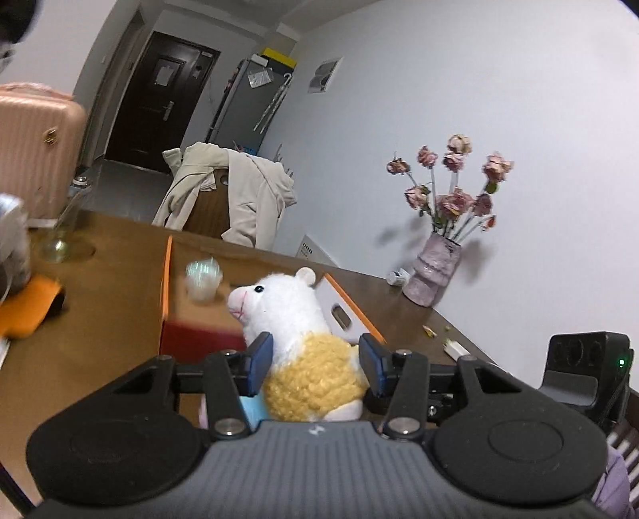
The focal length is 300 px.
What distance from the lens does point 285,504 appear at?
0.125 ft

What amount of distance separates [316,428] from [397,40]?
2092 mm

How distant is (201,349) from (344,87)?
2092mm

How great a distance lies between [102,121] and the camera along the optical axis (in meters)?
2.818

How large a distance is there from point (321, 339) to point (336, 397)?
0.107 feet

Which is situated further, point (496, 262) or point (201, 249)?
point (496, 262)

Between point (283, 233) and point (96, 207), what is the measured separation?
1.842 m

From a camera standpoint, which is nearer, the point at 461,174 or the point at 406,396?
the point at 406,396

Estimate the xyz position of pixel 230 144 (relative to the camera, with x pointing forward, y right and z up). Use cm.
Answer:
(288.6, -93.9, 129.7)

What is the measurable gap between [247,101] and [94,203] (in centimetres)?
186.7

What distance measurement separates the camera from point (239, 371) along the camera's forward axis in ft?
0.332

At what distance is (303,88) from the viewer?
2430 mm

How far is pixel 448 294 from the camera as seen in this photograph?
0.993 m

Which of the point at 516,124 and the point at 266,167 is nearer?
the point at 516,124

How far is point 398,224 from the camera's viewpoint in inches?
49.56

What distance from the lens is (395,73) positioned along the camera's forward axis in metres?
1.427

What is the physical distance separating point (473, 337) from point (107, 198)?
3235 mm

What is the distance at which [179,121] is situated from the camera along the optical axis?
3884 mm

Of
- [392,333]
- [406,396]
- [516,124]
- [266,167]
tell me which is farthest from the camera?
[266,167]

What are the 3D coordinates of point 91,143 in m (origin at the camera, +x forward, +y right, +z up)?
(2.832, -3.011, 1.620)

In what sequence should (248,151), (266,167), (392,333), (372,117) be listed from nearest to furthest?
1. (392,333)
2. (266,167)
3. (372,117)
4. (248,151)

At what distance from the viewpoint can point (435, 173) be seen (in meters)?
1.118

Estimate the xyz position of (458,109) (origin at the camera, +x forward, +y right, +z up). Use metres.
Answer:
(1.051, 0.597, 0.671)
